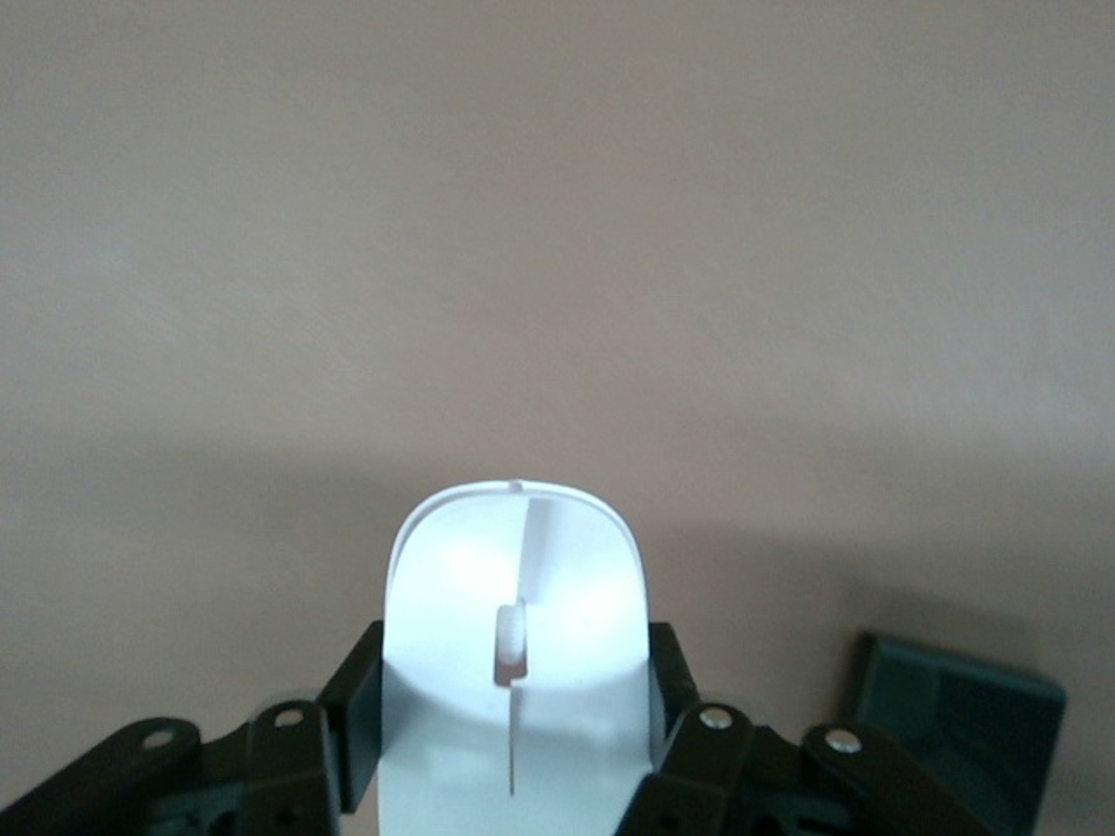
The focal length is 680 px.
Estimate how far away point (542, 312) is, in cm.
27.1
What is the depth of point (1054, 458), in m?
0.255
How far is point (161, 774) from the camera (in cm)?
10.0
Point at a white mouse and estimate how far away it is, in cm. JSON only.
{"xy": [516, 688], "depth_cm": 13.0}
